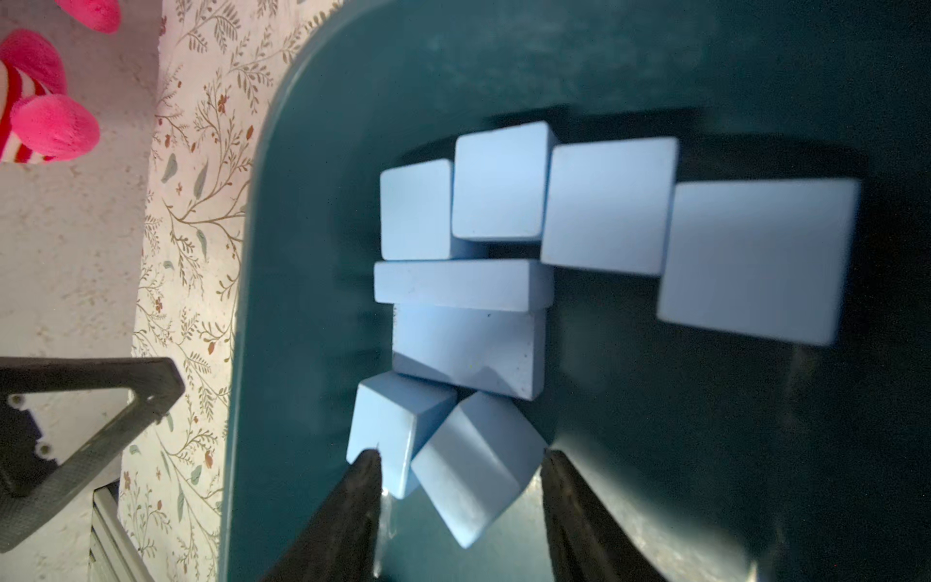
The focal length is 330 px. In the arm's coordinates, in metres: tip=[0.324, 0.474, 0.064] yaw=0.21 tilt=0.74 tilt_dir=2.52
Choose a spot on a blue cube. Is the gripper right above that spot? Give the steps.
Blue cube: at (476, 463)
Going straight down, the gripper lands at: (470, 465)
Error right in the image ≈ 0.002 m
Error up in the image ≈ 0.000 m
Image right, in the arm's axes = (cos(yaw), sin(yaw)) = (cos(0.21), sin(0.21)) = (0.978, 0.208)
Image up, in the arm's axes = (-sin(yaw), cos(yaw)) = (-0.208, 0.978)
Move = error right * image right + error up * image up = 0.002 * (0.978, 0.208) + 0.000 * (-0.208, 0.978) = (0.002, 0.000) m
Target = tip + move = (0.324, 0.474) + (0.002, 0.000) = (0.326, 0.474) m
Distance to move = sqrt(0.002^2 + 0.000^2) = 0.002 m
Lined up (within 0.02 m)? 0.002 < 0.02, so yes
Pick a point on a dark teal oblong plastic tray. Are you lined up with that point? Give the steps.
Dark teal oblong plastic tray: at (748, 449)
Going straight down, the gripper lands at: (470, 465)
Error right in the image ≈ 0.070 m
Error up in the image ≈ 0.009 m
Image right, in the arm's axes = (cos(yaw), sin(yaw)) = (cos(0.21), sin(0.21)) = (0.978, 0.208)
Image up, in the arm's axes = (-sin(yaw), cos(yaw)) = (-0.208, 0.978)
Move = error right * image right + error up * image up = 0.070 * (0.978, 0.208) + 0.009 * (-0.208, 0.978) = (0.067, 0.023) m
Target = tip + move = (0.324, 0.474) + (0.067, 0.023) = (0.391, 0.497) m
Distance to move = sqrt(0.067^2 + 0.023^2) = 0.071 m
Lined up (within 0.02 m)? 0.071 >= 0.02, so no
